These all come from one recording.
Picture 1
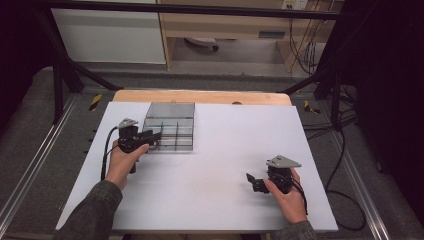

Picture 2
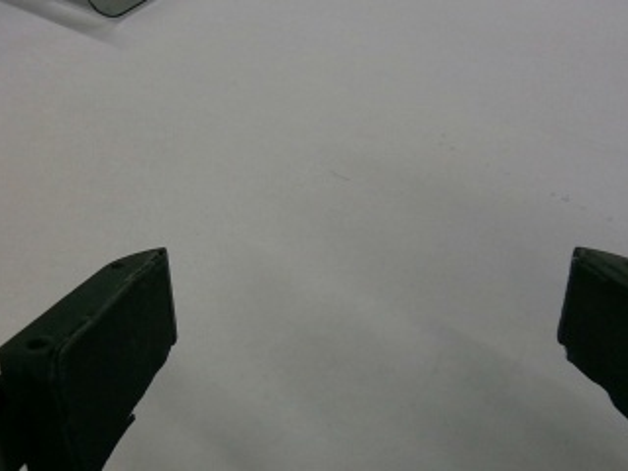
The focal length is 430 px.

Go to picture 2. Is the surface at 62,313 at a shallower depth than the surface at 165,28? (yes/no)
Yes

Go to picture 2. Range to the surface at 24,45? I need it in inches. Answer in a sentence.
The estimated depth of the surface at 24,45 from the camera is 9.2 inches.

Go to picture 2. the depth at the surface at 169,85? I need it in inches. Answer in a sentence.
The camera sees the surface at 169,85 at a depth of 8.0 inches.

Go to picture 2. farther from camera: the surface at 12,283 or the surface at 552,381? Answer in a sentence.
In terms of distance to the camera, between the surface at 12,283 and the surface at 552,381 the larger belongs to the surface at 12,283.

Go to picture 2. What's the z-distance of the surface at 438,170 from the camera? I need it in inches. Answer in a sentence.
The distance between the lens and the surface at 438,170 is 6.4 inches.

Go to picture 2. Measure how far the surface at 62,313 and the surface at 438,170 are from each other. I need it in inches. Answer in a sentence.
The actual distance between the surface at 62,313 and the surface at 438,170 is close to 5.3 inches.

